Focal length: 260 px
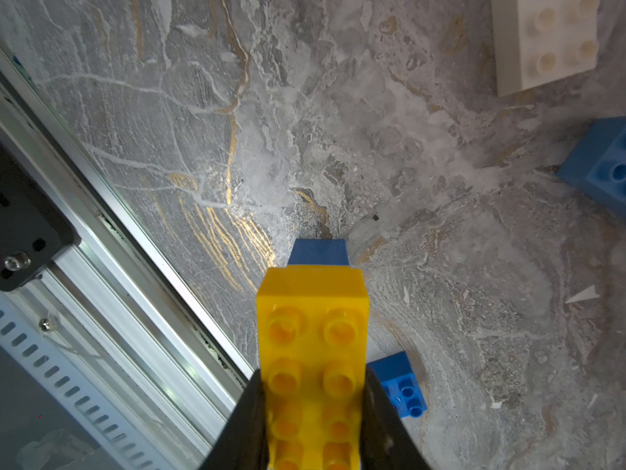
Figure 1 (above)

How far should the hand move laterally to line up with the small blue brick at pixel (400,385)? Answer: 5.5 cm right
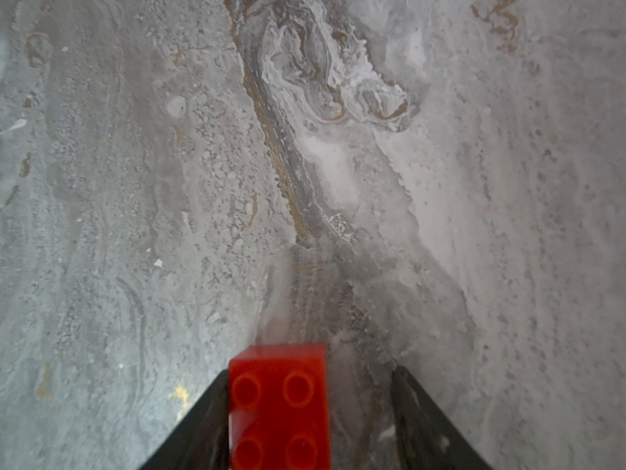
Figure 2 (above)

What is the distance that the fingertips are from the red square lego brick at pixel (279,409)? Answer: Approximately 2.0 cm
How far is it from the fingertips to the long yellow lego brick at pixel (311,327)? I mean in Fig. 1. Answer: Approximately 3.5 cm
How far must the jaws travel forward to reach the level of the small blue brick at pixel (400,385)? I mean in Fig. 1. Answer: Approximately 5.3 cm
